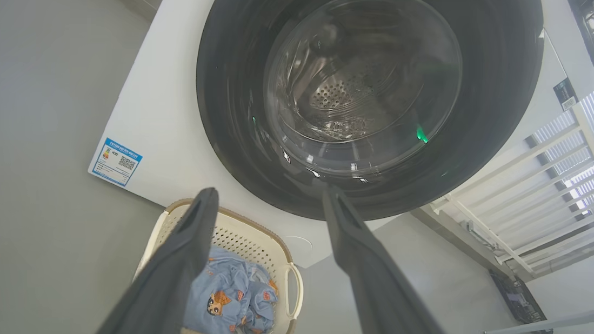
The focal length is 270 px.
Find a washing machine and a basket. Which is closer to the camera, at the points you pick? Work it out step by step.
Washing machine: pixel (344, 72), depth ≈ 43.7 cm
Basket: pixel (242, 237), depth ≈ 56.7 cm
Comparison: 43.7 < 56.7
Answer: washing machine
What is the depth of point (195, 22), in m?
0.339
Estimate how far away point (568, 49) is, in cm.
36.8
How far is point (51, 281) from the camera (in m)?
0.385
